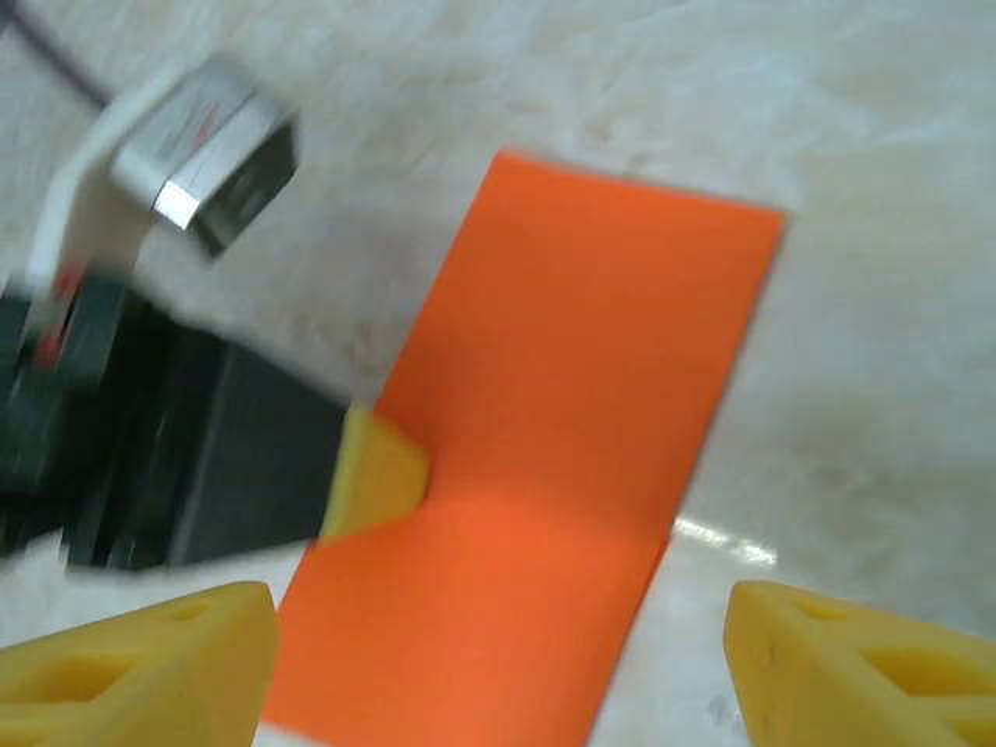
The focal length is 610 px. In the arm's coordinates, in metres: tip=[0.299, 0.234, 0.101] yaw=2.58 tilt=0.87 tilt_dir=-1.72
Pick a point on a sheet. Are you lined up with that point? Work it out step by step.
Sheet: pixel (592, 374)
Where the gripper would land, going straight down: (637, 598)
Error right in the picture ~ -0.008 m
Error up in the picture ~ 0.068 m
Picture right, in the arm's axes = (cos(yaw), sin(yaw)) = (cos(2.58), sin(2.58)) = (-0.846, 0.533)
Picture up, in the arm's axes = (-sin(yaw), cos(yaw)) = (-0.533, -0.846)
Move = error right * picture right + error up * picture up = -0.008 * (-0.846, 0.533) + 0.068 * (-0.533, -0.846) = (-0.029, -0.062) m
Target = tip + move = (0.299, 0.234) + (-0.029, -0.062) = (0.270, 0.172) m
Length of the move = sqrt((-0.029)**2 + (-0.062)**2) = 0.068 m
Lined up (within 0.02 m)? 0.068 >= 0.02, so no
